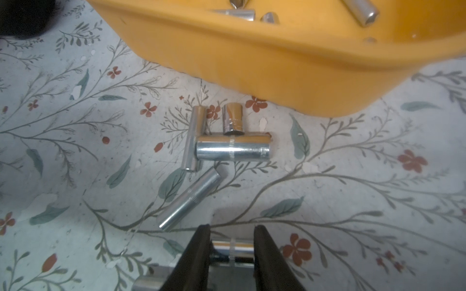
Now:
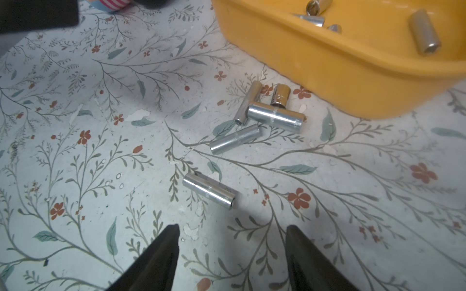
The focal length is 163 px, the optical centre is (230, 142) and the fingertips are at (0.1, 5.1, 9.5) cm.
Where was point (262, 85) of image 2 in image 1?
[205, 108]
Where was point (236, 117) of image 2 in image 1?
[184, 164]
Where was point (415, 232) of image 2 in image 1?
[433, 239]
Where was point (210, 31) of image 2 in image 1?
[119, 52]
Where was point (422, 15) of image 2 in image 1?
out of view
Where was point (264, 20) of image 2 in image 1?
[175, 27]
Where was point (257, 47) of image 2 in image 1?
[183, 62]
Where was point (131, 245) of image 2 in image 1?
out of view
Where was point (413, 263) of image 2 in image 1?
[446, 281]
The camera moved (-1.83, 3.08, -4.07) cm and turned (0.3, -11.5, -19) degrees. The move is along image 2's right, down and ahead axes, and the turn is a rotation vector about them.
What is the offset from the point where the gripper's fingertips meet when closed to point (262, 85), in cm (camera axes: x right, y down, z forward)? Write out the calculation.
In image 1: (205, 108)
Lens distortion: small, but non-square pixels can throw off triangulation
Estimated depth ≈ 16.8 cm
Right of the camera ≈ 3.2 cm
Down from the camera ≈ -5.5 cm
Offset = (right, down, depth) - fingertips = (3.2, -5.5, 16.8) - (0.1, 5.1, 9.5) = (3.1, -10.6, 7.3) cm
Between the fingers? no
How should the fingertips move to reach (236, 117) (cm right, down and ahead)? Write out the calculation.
In image 1: (184, 164)
Lens distortion: small
Corrected for the turn = (184, 164) rotated by (-0.3, 11.5, 19) degrees = (213, 154)
Disparity in y = 154 - 117 = 37 px
Pixels from centre = 154 - 142 = 12 px
Depth = (focal length × move down - pixels from centre × move ahead) / disparity = (163 × 3.08 - 12 × (-4.07)) / 37 = (502.04 - (-48.84)) / 37 = 550.88 / 37 = 14.9 cm
Right of the camera ≈ 0.5 cm
Down from the camera ≈ -2.1 cm
Offset = (right, down, depth) - fingertips = (0.5, -2.1, 14.9) - (0.1, 5.1, 9.5) = (0.4, -7.2, 5.4) cm
Between the fingers? no
